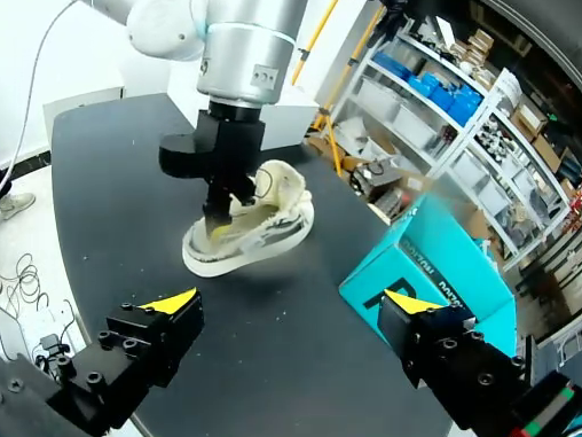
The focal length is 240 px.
Query: Looking at this photo, what's the depth of pixel (480,197), in m? Number only.
Result: 1.66
Query: Looking at this photo, what's the depth of pixel (386,189), in m? Number only.
Result: 1.85
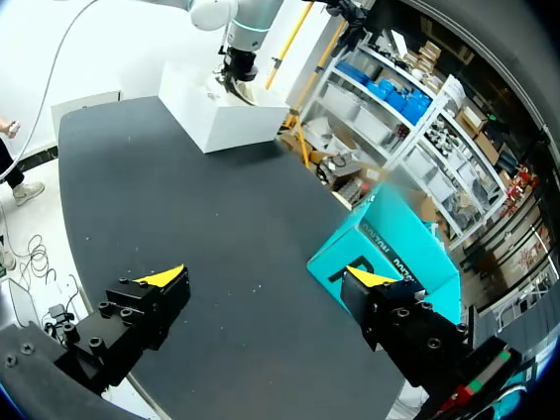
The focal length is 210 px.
Query: Looking at this photo, what's the depth of the black table seen at (196,189), in m? Number only.
Result: 0.43
Query: Looking at this photo, what's the depth of pixel (351,241), in m? Number only.
Result: 0.34
